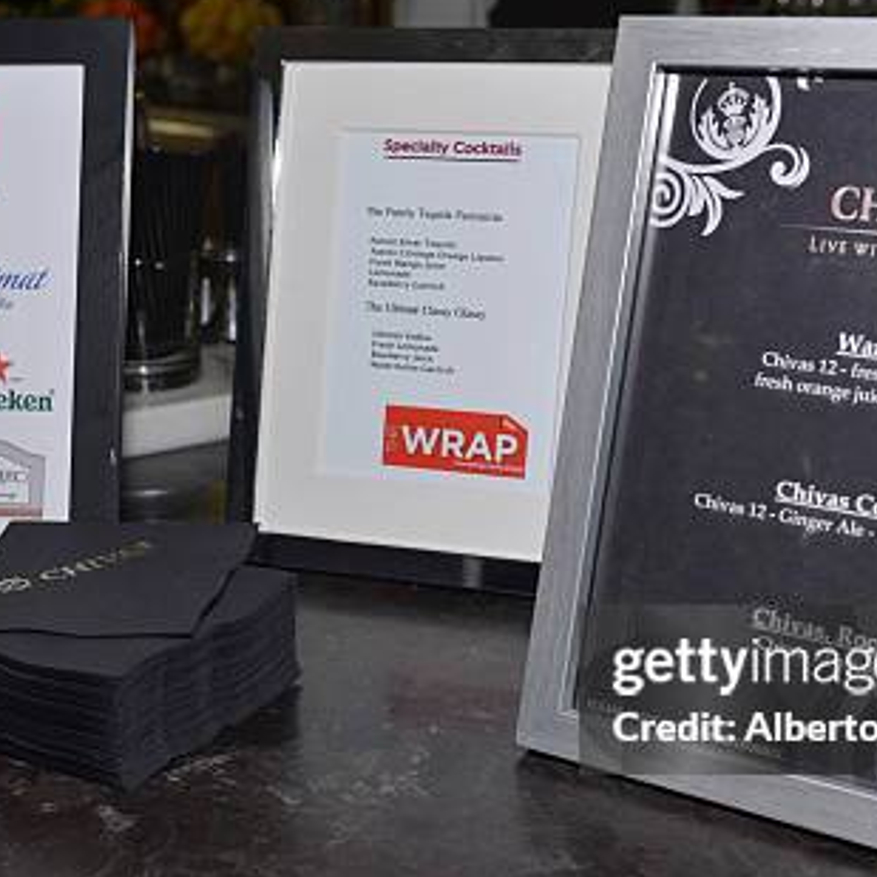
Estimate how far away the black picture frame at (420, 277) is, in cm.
111.8
